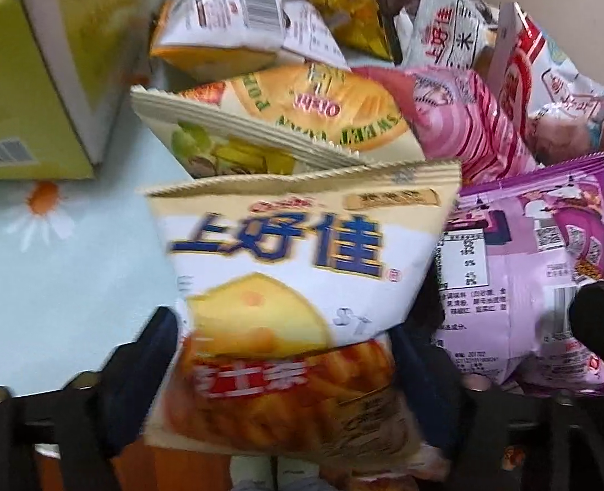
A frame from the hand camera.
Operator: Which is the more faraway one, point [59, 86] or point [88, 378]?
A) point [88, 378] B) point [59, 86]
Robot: B
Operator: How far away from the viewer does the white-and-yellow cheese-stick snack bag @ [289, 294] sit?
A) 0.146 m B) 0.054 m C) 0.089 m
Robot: C
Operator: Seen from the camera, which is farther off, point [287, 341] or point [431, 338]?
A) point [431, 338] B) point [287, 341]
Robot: A
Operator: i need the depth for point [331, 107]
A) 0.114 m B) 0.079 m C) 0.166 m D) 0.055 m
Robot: A
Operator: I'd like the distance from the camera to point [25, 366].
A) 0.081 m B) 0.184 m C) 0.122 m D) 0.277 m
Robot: C
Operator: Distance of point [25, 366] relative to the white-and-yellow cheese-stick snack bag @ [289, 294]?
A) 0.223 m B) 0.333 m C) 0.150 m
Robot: C
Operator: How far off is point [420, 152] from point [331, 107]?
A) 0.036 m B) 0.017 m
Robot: A
